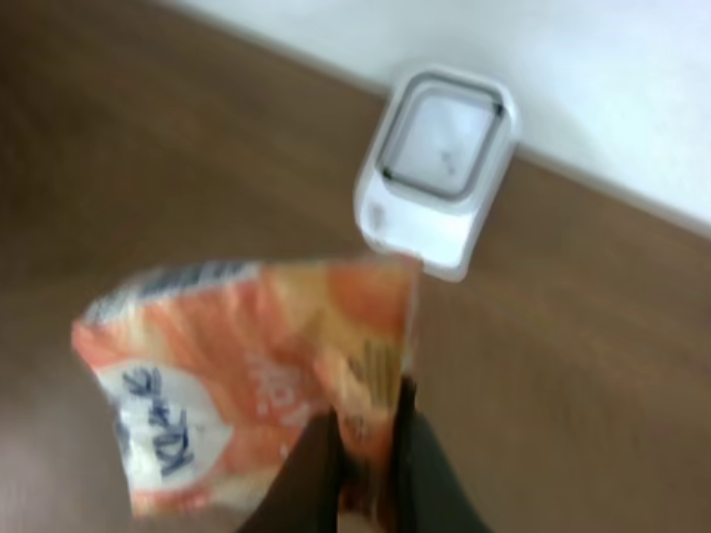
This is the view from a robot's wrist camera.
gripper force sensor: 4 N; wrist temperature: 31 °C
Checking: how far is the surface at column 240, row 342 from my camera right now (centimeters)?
11.5 centimeters
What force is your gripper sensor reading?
The gripper force sensor reads 4 N.
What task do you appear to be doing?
I appear to be handling an orange and white packet, perhaps to scan it at the white device.
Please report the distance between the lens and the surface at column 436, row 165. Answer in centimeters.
34.2 centimeters
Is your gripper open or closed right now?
It looks closed on the orange and white packet.
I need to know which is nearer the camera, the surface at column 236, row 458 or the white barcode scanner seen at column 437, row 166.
the surface at column 236, row 458
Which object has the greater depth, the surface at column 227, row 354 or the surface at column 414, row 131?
the surface at column 414, row 131
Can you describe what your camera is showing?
A blurry view shows an orange and white packet with dark printing near dark gripper fingers, above a brown surface with a white device that has a rectangular window, and a white area lies along the top edge.
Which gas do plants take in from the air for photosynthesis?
Plants take in carbon dioxide for photosynthesis.
